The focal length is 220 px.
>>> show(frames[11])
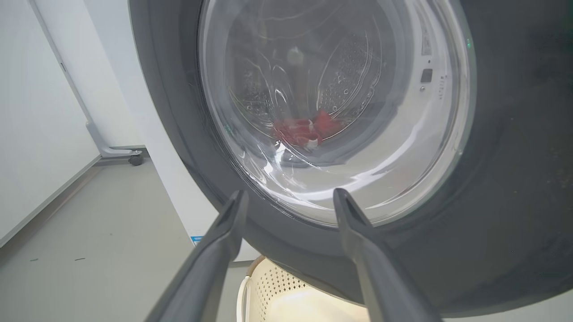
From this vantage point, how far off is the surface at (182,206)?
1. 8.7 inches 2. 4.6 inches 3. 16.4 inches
3.
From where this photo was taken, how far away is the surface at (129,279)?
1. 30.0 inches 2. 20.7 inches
2.
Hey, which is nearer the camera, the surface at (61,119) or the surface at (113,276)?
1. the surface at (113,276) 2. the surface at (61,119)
1.
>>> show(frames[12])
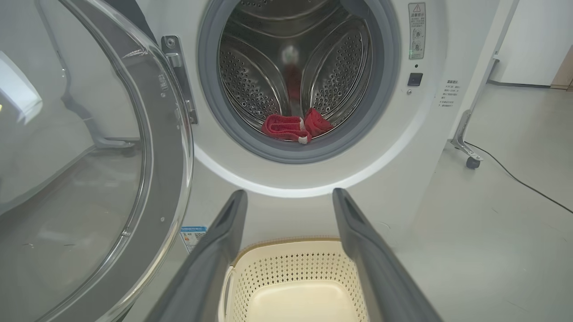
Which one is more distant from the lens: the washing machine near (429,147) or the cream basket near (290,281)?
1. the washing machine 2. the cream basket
2.
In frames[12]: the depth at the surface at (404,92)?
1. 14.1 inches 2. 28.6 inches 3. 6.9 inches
1.
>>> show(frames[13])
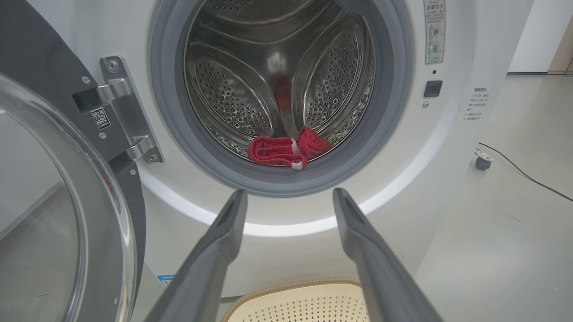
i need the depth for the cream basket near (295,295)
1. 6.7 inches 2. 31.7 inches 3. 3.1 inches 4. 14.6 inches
4.
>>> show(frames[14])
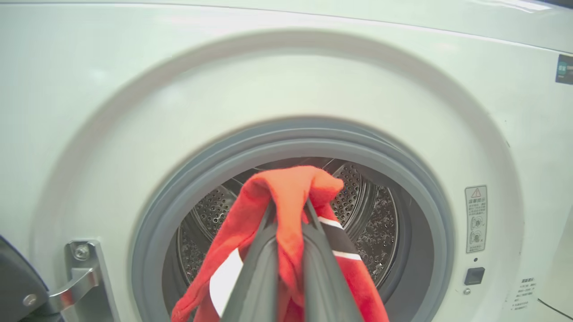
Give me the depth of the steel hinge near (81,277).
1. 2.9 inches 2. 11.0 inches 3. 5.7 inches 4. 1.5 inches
3.
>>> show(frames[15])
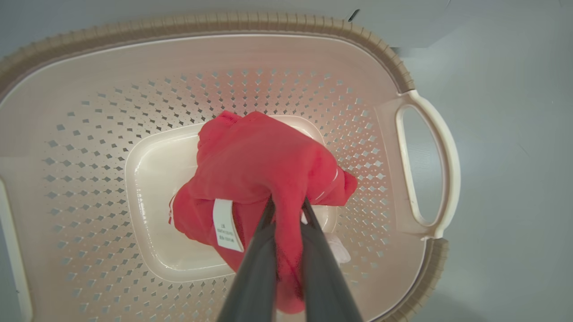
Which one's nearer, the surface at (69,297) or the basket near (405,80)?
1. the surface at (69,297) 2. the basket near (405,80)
2.
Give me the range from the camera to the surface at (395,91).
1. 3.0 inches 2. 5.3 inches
2.
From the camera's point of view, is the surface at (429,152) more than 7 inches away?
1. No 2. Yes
2.
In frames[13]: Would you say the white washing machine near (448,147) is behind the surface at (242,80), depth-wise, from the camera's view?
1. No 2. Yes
1.
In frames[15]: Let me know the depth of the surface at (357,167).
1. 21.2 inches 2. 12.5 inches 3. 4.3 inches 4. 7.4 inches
4.
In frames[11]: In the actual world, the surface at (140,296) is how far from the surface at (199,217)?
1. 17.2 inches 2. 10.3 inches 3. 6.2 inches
2.
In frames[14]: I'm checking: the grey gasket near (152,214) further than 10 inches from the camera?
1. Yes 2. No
2.
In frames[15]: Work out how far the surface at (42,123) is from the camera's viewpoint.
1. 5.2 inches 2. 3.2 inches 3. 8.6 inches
1.
